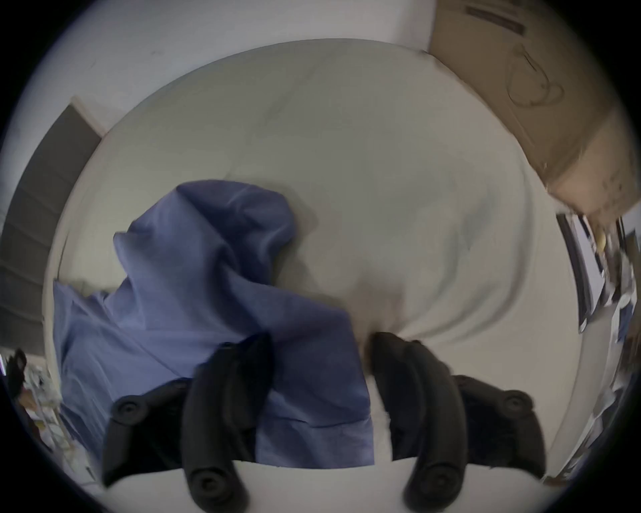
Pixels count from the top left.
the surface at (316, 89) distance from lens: 6.3 in
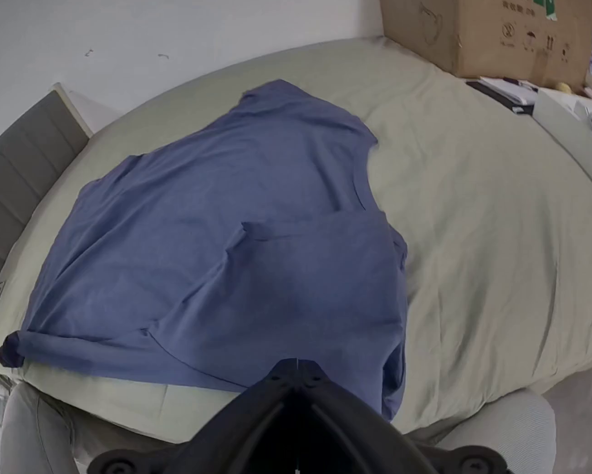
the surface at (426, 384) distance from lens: 6.0 in
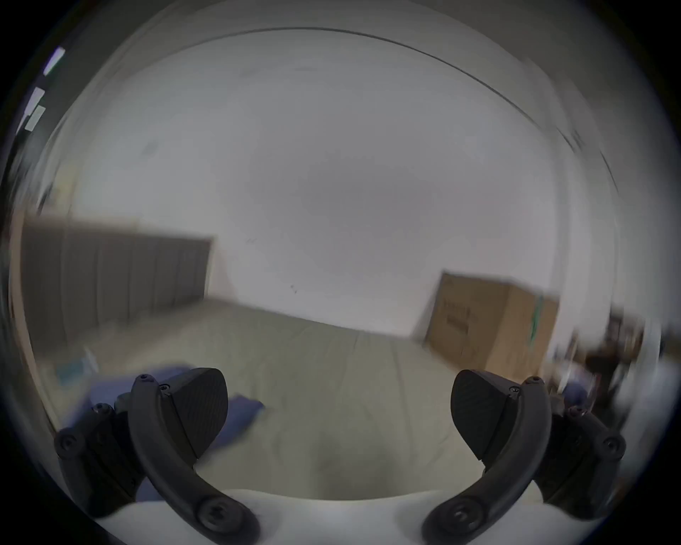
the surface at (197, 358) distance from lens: 20.3 in
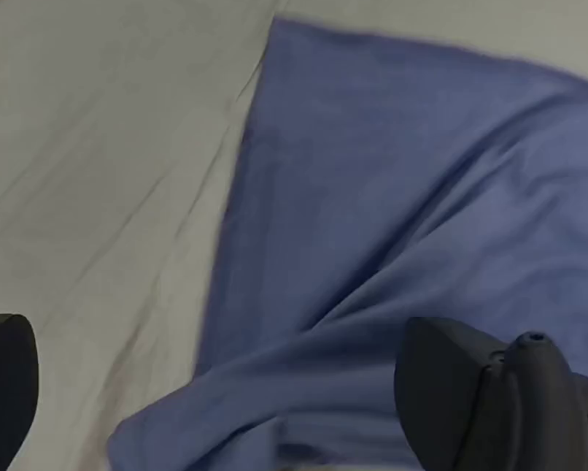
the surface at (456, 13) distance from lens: 16.4 in
